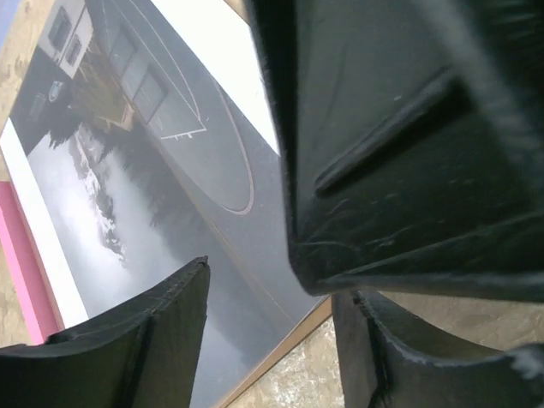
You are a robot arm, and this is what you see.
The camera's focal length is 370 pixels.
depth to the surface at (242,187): 0.215 metres
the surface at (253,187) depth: 0.209 metres
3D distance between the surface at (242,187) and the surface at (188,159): 0.051 metres
